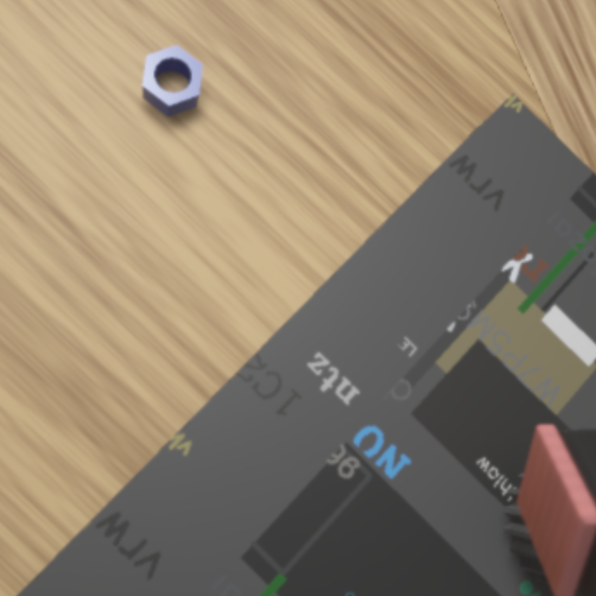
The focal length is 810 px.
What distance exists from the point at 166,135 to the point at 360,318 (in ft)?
0.21

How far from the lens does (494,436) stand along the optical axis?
172 mm

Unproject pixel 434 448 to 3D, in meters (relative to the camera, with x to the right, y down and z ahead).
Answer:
(0.028, 0.031, 0.169)

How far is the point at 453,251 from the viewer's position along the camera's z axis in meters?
0.18

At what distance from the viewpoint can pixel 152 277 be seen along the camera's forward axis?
0.594 feet

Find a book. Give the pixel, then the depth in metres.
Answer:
[365,529], 0.163 metres

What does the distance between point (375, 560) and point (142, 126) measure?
109 mm

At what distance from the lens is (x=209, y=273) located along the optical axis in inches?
7.23

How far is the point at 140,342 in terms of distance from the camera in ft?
0.58

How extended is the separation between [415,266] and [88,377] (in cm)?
7.5

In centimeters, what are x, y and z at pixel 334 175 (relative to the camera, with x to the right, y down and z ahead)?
(0.9, -2.9, 19.4)

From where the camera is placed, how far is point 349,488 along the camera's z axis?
0.537 ft

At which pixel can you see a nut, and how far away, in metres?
[177,64], 0.188 metres

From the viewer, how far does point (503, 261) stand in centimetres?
18.0

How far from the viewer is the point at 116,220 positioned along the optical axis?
18.2 centimetres
